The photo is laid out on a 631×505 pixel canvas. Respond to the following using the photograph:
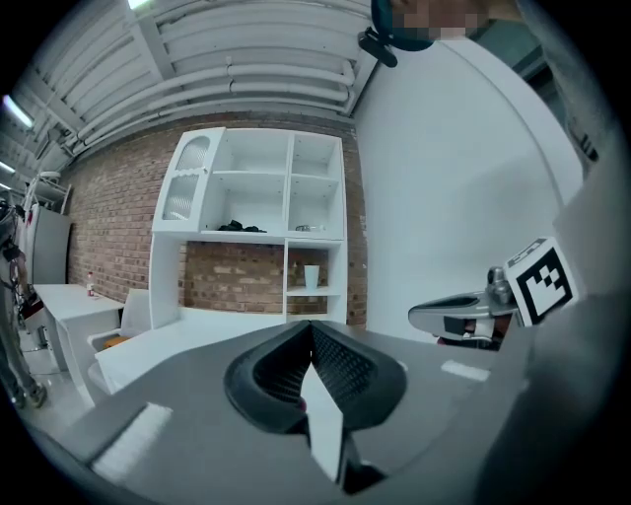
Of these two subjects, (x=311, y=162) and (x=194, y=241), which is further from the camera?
(x=311, y=162)

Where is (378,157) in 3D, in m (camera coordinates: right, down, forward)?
(0.489, -0.682, 0.942)

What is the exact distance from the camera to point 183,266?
0.83m

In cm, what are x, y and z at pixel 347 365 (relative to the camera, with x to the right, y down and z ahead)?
(1.9, 6.3, 6.8)

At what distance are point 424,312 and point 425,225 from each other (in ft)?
2.11

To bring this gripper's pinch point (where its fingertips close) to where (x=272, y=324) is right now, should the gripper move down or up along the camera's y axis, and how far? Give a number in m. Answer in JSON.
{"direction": "down", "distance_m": 0.396}

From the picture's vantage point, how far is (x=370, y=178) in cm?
105.3

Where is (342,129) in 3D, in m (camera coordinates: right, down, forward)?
(0.301, -1.176, 1.210)

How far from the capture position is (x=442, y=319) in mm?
123

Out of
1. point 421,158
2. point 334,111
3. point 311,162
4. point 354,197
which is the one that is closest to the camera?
point 421,158

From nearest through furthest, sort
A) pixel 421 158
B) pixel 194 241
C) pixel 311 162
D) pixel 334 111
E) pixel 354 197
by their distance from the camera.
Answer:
pixel 421 158, pixel 194 241, pixel 311 162, pixel 354 197, pixel 334 111

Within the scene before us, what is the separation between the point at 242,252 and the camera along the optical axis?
36.05 inches

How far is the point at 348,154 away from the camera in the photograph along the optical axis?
3.846ft

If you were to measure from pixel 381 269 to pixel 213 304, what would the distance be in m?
1.13

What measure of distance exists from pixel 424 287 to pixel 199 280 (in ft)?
4.27

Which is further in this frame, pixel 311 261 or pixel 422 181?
pixel 311 261

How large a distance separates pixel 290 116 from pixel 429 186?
1.34 m

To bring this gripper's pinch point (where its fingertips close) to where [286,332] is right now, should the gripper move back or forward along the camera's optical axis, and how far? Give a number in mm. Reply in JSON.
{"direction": "back", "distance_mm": 21}

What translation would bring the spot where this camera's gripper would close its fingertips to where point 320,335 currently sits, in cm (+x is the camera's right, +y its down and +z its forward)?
(-0.2, 0.5, -1.8)

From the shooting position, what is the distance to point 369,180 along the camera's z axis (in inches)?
41.93

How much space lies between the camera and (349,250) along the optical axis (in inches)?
41.79

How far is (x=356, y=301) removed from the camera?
1027mm

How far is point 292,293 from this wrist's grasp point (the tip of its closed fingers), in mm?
563

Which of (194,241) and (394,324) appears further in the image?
(194,241)

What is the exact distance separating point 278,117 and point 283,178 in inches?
37.27

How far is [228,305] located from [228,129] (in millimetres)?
1099

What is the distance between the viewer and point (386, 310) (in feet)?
2.73
